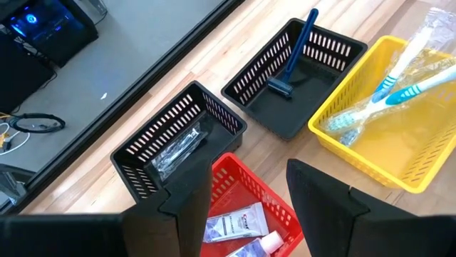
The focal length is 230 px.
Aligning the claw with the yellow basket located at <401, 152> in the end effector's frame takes 7.3 in right and 2.2 in down.
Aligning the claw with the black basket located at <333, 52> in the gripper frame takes 5.1 in right and 1.9 in up.
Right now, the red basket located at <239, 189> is 7.4 in from the gripper tips.
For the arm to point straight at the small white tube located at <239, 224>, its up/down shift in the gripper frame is 5.3 in down.
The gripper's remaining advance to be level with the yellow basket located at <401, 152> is 5.6 in.
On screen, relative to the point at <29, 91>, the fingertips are lower.
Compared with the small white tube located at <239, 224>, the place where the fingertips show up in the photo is higher.
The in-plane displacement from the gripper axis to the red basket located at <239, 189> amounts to 0.1 in right and 4.4 in down.
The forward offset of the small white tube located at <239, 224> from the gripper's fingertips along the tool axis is 4.5 in.
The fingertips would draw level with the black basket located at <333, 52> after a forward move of 9.3 in.
